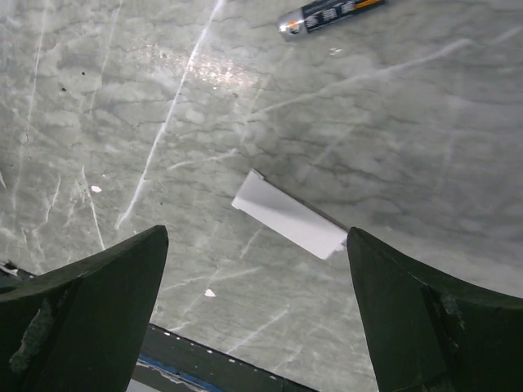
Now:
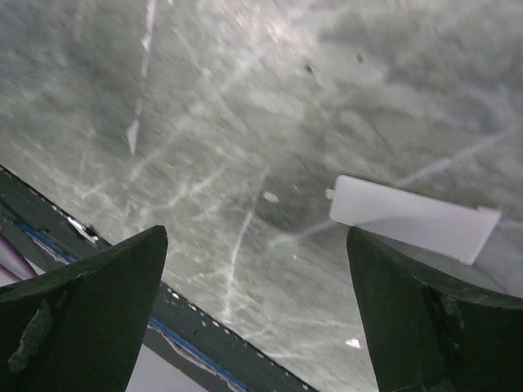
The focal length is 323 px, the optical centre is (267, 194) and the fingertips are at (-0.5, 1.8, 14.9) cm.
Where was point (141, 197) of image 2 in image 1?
[27, 221]
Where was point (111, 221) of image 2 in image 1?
[19, 251]
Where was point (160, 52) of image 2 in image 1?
out of view
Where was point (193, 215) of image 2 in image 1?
[63, 222]
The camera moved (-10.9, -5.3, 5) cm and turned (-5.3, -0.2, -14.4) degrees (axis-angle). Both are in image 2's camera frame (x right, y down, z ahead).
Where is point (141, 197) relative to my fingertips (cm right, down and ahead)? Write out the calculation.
Match in image 1: (27, 221)
Lens distortion: small
Corrected for the turn = (27, 221) rotated by (5.3, 0.2, 14.4) degrees = (32, 131)
Disparity in x = 32 − 141 = -109 px
Pixels from centre = 32 − 267 = -235 px
Depth = (focal length × move right − pixels from centre × move ahead) / disparity = (323 × (-10.9) − (-235) × 5) / (-109) = (-3520.7 − (-1175)) / (-109) = -2345.7 / (-109) = 21.5 cm
Right of the camera = (x − centre x) × depth / focal length = (141 − 267) × 21.5 / 323 = -8.4 cm
Down from the camera = (y − centre y) × depth / focal length = (197 − 194) × 21.5 / 323 = 0.2 cm
Offset = (right, down, depth) − fingertips = (-8.4, 0.2, 21.5) − (-0.5, 1.8, 14.9) = (-7.9, -1.6, 6.6) cm
Between the fingers? no
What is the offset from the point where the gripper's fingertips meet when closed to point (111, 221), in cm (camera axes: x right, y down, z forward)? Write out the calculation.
Match in image 1: (19, 251)
Lens distortion: small
Corrected for the turn = (19, 251) rotated by (5.3, 0.2, 14.4) degrees = (19, 158)
Disparity in x = 19 − 111 = -92 px
Pixels from centre = 19 − 267 = -248 px
Depth = (focal length × move right − pixels from centre × move ahead) / disparity = (323 × (-10.9) − (-248) × 5) / (-92) = (-3520.7 − (-1240)) / (-92) = -2280.7 / (-92) = 24.8 cm
Right of the camera = (x − centre x) × depth / focal length = (111 − 267) × 24.8 / 323 = -12.0 cm
Down from the camera = (y − centre y) × depth / focal length = (221 − 194) × 24.8 / 323 = 2.1 cm
Offset = (right, down, depth) − fingertips = (-12.0, 2.1, 24.8) − (-0.5, 1.8, 14.9) = (-11.5, 0.3, 9.9) cm
Between the fingers? no
